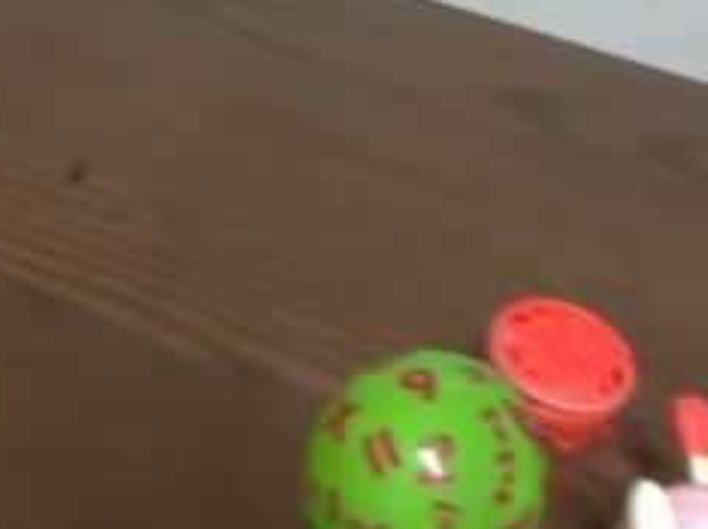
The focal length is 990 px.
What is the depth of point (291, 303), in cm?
36.4
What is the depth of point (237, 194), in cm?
41.3
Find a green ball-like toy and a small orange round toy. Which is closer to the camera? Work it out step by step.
Green ball-like toy: at (425, 467), depth ~ 23.8 cm
Small orange round toy: at (558, 352), depth ~ 33.9 cm
Compare the depths: 23.8 < 33.9
Answer: green ball-like toy
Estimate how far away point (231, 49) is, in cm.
51.7
